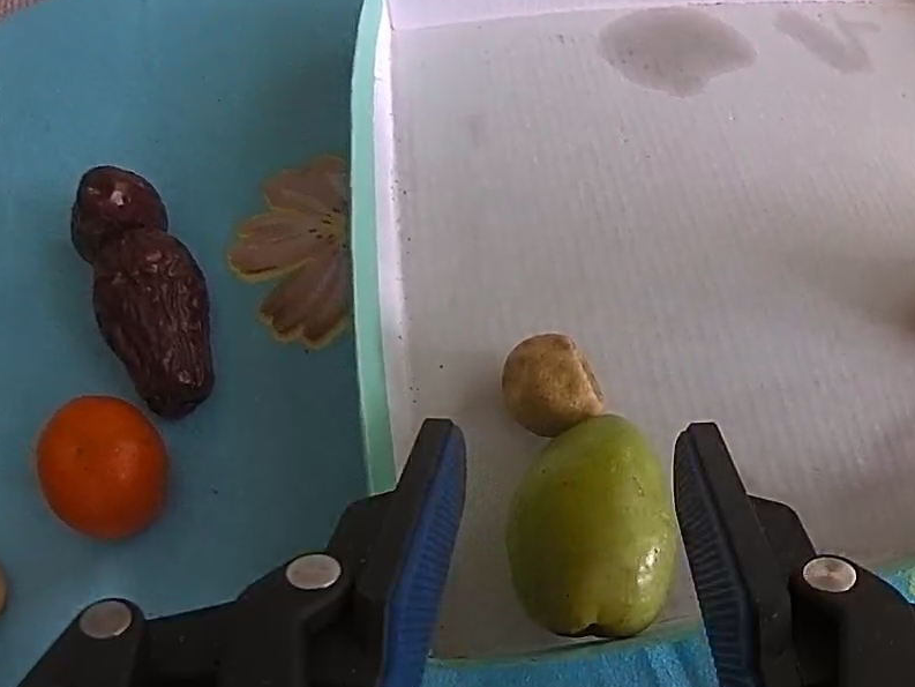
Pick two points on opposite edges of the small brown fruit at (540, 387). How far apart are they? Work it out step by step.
Real span ≈ 2.2 cm
Opposite edges: (506, 406), (588, 363)
Span in the image = √((588 − 506)² + (406 − 363)²) = 93 px
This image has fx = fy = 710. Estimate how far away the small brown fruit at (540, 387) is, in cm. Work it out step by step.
Depth = focal length × real span ÷ span in the image = 710 × 2.2 ÷ 93 = 16.8 cm
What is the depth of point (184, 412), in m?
0.179
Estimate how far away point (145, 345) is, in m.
0.171
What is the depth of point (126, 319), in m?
0.172
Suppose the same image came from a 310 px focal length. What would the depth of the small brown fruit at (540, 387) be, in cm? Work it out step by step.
Depth = focal length × real span ÷ span in the image = 310 × 2.2 ÷ 93 = 7.3 cm
